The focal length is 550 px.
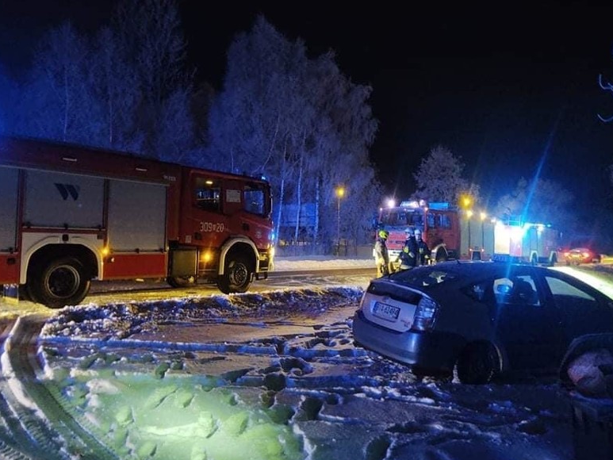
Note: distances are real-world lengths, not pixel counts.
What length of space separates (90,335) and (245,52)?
3042 centimetres

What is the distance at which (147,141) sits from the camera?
30.9m

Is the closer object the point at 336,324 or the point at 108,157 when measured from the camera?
the point at 336,324

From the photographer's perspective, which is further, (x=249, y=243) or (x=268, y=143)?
(x=268, y=143)

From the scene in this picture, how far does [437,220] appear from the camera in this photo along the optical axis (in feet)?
69.1

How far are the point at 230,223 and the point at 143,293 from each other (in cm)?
256

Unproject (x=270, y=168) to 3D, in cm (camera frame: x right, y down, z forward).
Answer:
(-233, -392, 3531)

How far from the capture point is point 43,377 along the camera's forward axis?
5677 millimetres

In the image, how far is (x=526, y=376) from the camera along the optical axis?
6.29 m

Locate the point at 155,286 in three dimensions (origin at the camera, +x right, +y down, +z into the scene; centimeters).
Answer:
(-382, 144, 1398)

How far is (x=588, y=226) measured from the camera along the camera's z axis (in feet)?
235

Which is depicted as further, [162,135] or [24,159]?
[162,135]

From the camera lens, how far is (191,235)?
486 inches

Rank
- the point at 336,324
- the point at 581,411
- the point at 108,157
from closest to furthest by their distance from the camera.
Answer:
1. the point at 581,411
2. the point at 336,324
3. the point at 108,157

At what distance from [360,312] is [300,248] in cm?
2885

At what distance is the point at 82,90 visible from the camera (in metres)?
27.3

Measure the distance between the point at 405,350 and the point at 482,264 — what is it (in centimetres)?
165

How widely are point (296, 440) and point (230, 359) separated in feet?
8.20

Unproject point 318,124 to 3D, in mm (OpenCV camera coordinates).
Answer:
(787, -7051, 36886)

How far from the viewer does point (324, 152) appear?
3700cm

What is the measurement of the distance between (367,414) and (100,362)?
125 inches

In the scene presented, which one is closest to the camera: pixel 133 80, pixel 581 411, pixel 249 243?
pixel 581 411

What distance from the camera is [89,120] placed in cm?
2723
